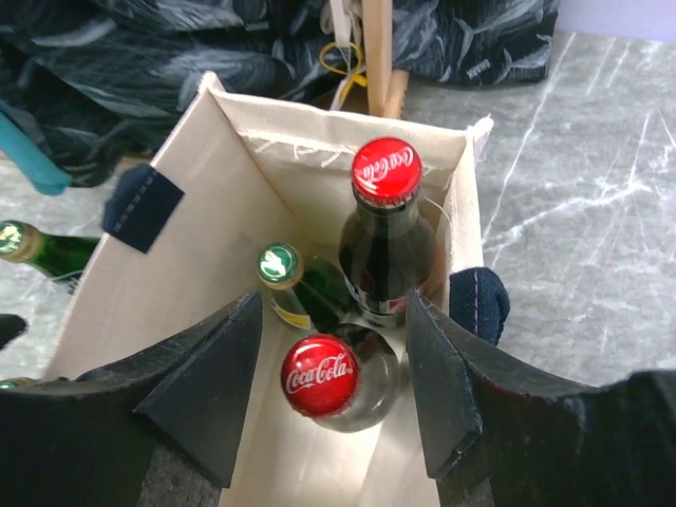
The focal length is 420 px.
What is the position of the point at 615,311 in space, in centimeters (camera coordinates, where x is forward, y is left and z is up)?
(40.4, -26.4, -5.9)

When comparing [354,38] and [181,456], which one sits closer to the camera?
[181,456]

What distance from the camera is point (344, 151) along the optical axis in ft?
0.70

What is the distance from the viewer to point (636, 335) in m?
0.40

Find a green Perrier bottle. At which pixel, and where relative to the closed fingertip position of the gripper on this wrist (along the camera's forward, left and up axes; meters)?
(280, 264), offset (0.101, 0.034, 0.010)

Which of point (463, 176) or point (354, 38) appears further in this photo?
point (354, 38)

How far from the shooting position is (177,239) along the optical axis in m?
0.23

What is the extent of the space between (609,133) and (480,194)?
165mm

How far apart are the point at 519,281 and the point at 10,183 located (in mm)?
612

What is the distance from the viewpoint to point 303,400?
0.14 metres

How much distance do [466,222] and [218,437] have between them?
13.0 centimetres

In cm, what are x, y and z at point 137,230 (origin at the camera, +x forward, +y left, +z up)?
(20.1, 10.1, 1.0)

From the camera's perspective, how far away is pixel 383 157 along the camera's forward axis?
157 millimetres

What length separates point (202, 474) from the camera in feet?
0.30

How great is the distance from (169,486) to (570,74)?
1.850 ft

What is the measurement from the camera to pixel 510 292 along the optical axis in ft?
1.37

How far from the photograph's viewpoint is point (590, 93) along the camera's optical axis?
47.5 cm

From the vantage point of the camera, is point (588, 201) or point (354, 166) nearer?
point (354, 166)
